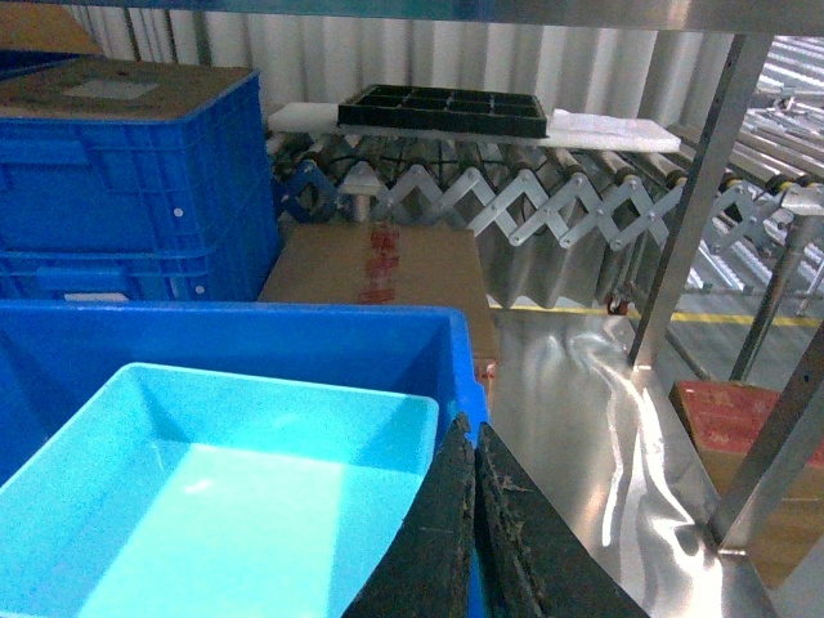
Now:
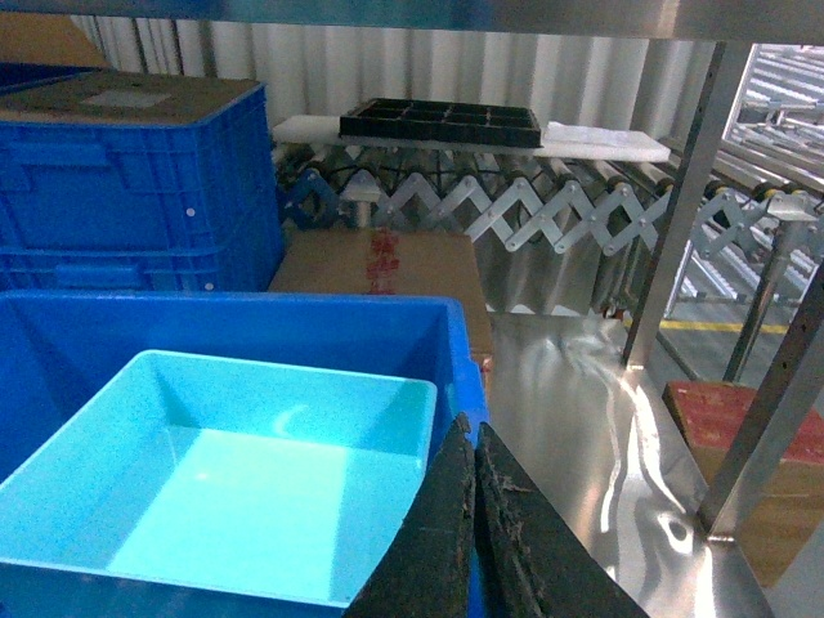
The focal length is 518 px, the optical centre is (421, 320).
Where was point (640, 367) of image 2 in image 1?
[647, 367]
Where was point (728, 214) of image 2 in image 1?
[740, 208]
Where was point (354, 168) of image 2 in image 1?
[353, 158]
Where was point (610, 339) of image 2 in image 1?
[616, 337]
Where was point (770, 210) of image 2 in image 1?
[784, 204]
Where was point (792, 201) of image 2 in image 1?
[808, 194]
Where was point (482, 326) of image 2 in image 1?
[484, 329]
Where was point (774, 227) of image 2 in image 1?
[788, 221]
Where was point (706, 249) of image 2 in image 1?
[716, 243]
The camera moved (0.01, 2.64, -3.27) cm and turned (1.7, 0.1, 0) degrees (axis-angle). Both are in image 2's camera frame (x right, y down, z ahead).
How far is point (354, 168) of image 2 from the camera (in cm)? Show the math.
Match in image 1: (353, 158)
Lens distortion: small
With the camera's turn undone = (353, 158) rotated by (-1.7, -0.1, 0) degrees = (353, 175)
Parallax in y = 175 - 168 = 7 px, too small to triangulate
Depth: about 115.0 cm
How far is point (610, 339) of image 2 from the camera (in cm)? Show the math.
Match in image 1: (616, 337)
Lens distortion: small
With the camera's turn undone = (616, 337) rotated by (-1.7, -0.1, 0) degrees = (615, 352)
Parallax in y = 352 - 339 = 13 px
Pixels from centre = 352 - 320 = 32 px
Depth = (focal length * move down - pixels from centre * move ahead) / parallax = (518 * 2.64 - 32 * (-3.27)) / 13 = (1367.52 - (-104.64)) / 13 = 1472.16 / 13 = 113.2 cm
